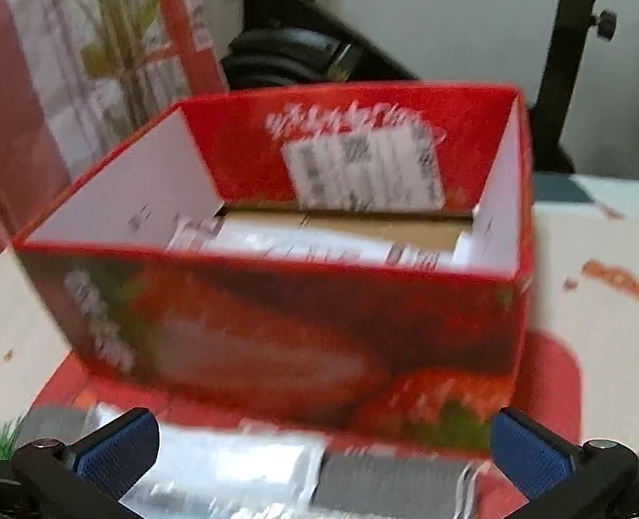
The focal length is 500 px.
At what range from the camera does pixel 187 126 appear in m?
0.463

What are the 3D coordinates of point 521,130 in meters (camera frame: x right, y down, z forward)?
(0.126, -0.083, 0.297)

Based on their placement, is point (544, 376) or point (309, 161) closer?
point (544, 376)

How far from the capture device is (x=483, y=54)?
1.073 m

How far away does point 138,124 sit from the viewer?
763 mm

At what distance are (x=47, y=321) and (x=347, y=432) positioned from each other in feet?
1.031

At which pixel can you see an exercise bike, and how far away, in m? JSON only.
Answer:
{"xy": [279, 20], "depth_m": 0.931}

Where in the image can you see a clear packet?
(279, 484)

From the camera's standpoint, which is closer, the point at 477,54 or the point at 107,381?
the point at 107,381

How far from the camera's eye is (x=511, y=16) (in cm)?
99.5

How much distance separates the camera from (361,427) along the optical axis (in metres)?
0.276

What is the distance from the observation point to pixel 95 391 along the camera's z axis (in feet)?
1.152

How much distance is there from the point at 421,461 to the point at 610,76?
1109 millimetres

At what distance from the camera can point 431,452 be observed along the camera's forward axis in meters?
0.270

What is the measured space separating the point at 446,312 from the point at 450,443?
0.099 metres

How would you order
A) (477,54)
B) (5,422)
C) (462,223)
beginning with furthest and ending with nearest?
(477,54)
(462,223)
(5,422)

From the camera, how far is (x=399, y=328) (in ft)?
0.715

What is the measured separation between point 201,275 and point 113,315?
90 mm

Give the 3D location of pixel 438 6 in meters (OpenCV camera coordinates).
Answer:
(0.270, -0.584, 1.049)
